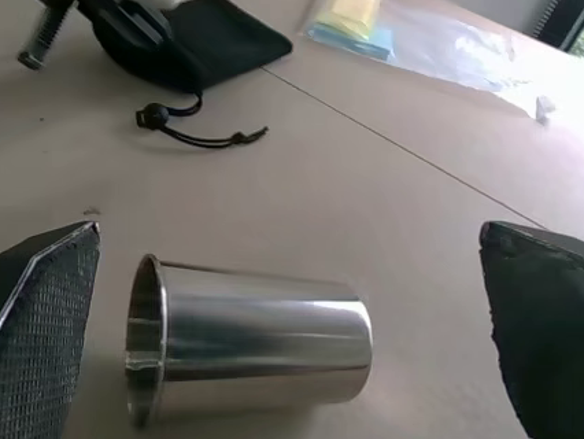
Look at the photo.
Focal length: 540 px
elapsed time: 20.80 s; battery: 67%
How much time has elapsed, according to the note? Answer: 20.80 seconds
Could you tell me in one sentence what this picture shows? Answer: A shiny silver cup lies on its side on a pale surface between two dark gripper jaws, with a black drawstring pouch and a clear plastic bag further back.
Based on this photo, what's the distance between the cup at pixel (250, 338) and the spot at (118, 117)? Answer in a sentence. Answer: A string stretched from the cup at pixel (250, 338) to the spot at (118, 117) would measure 19.4 cm.
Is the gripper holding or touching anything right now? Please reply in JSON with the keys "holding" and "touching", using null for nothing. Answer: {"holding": null, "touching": null}
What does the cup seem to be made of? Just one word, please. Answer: Metal
